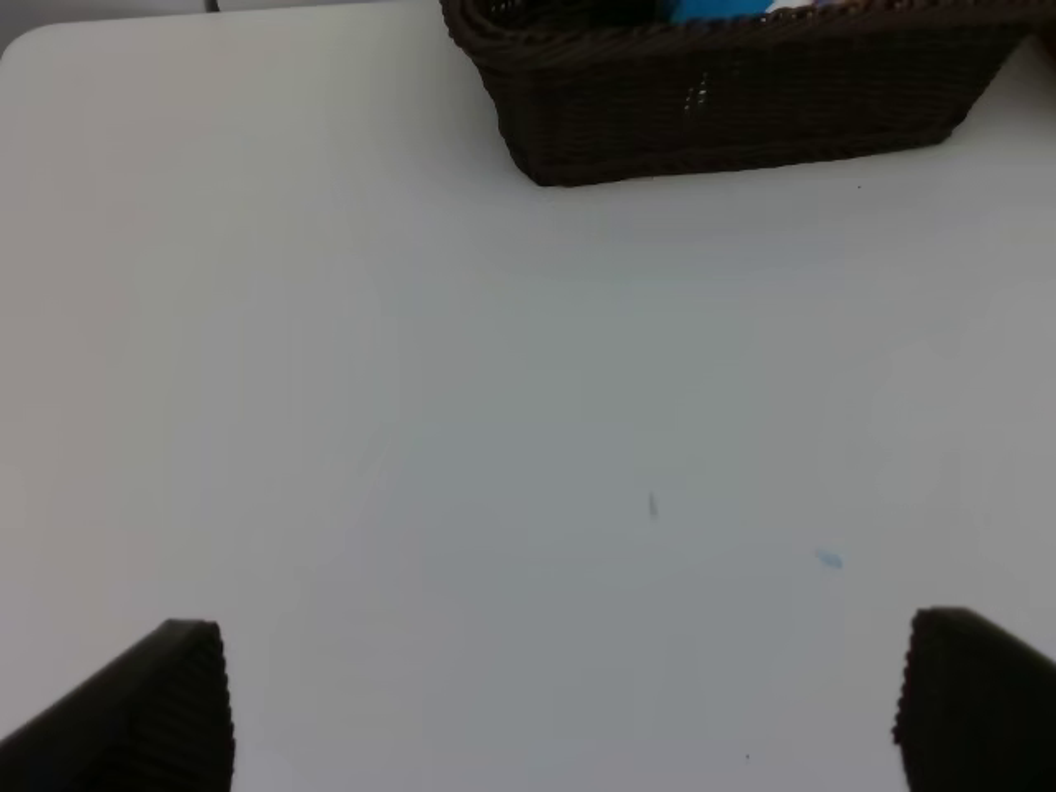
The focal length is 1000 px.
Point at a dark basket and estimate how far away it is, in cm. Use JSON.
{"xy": [744, 99], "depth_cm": 50.1}
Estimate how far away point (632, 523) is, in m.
0.426
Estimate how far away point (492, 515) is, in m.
0.429
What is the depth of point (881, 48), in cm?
48.0
